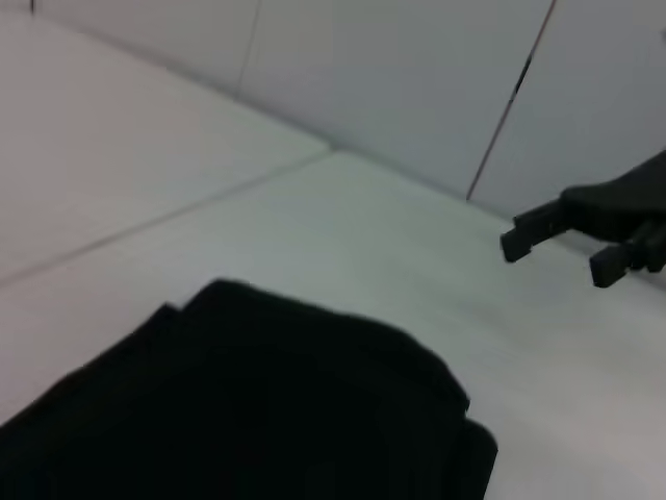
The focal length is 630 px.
### What depth does the camera see the shirt at pixel (239, 406) at, in centimeters? No need to be exact. Reply in plain English.
About 39 centimetres from the camera.

### Out of the spot at (360, 451) and the spot at (250, 223), which one is the farther away? Reply in plain English.
The spot at (250, 223) is further.

### Tell me the distance from the viewpoint to the table at pixel (343, 229). Measure in centimeters. No need to be exact. Reply in plain English.
Depth: 68 centimetres.

### From this vantage point, how far off is the spot at (439, 300), in centimeters? No need to be exact. Reply in plain English.
That's 61 centimetres.

### Compare the depth of the spot at (225, 471) and the spot at (659, 469). Which is farther? Reply in plain English.
The spot at (659, 469) is further away.

